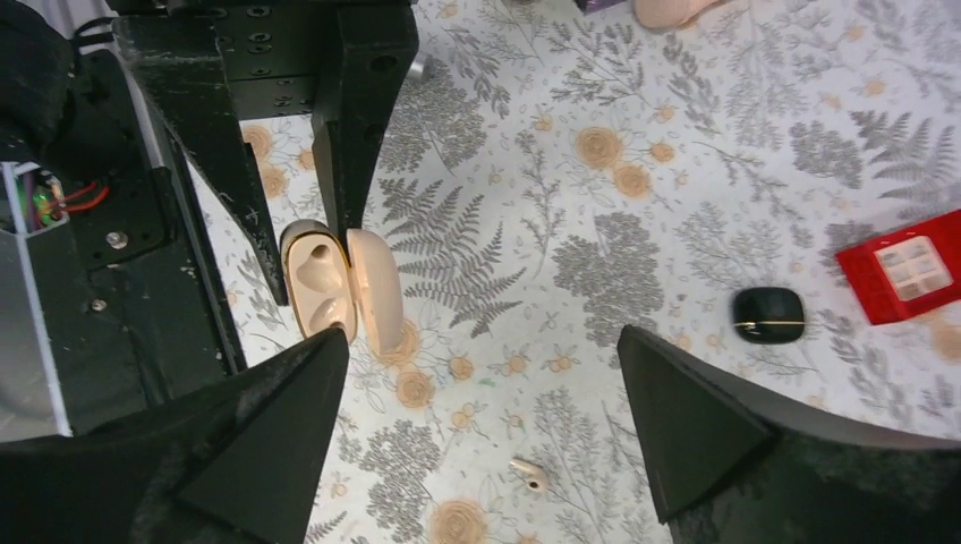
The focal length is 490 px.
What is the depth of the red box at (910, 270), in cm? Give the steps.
True span ~ 6.6 cm
Endpoints: (897, 231), (925, 312)
Span in the image = sqrt((925 - 897)**2 + (312 - 231)**2) = 86 px
Depth = focal length * true span / span in the image = 490 * 6.6 / 86 = 37.6 cm
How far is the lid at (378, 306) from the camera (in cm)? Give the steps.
True span ~ 4.8 cm
Endpoints: (369, 231), (384, 353)
Span in the image = sqrt((384 - 369)**2 + (353 - 231)**2) = 123 px
Depth = focal length * true span / span in the image = 490 * 4.8 / 123 = 19.1 cm
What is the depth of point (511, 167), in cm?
42.0
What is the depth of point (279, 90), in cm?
17.4
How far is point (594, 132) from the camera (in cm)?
42.8
